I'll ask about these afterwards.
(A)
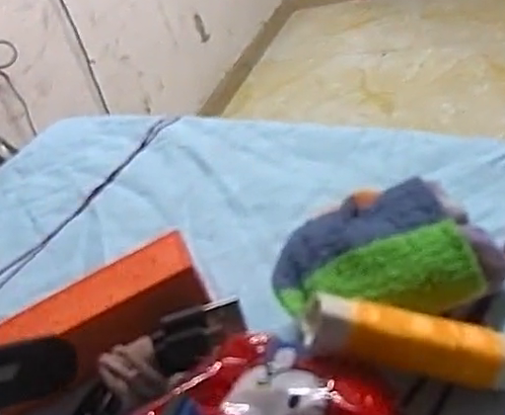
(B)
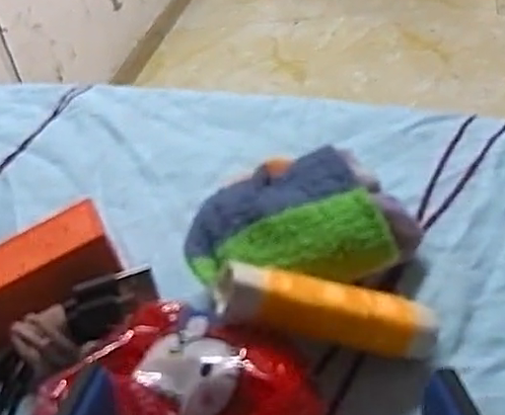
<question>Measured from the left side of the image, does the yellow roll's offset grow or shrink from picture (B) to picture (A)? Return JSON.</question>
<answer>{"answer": "grow"}</answer>
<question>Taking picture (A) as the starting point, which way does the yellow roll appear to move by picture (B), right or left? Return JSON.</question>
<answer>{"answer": "left"}</answer>
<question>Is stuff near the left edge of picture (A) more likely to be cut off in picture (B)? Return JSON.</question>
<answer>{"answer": "yes"}</answer>
